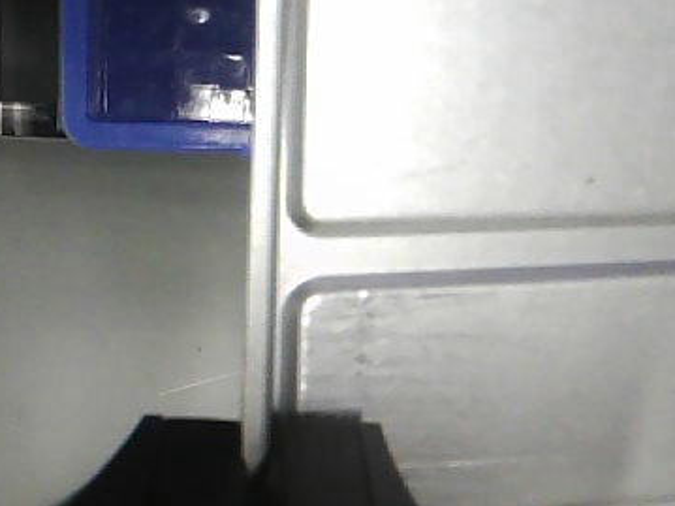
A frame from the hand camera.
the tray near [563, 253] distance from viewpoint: 148 mm.
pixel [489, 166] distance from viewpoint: 140 mm.
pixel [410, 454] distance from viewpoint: 145 mm.
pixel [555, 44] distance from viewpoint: 141 mm.
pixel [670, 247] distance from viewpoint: 154 mm.
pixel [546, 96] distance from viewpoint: 141 mm.
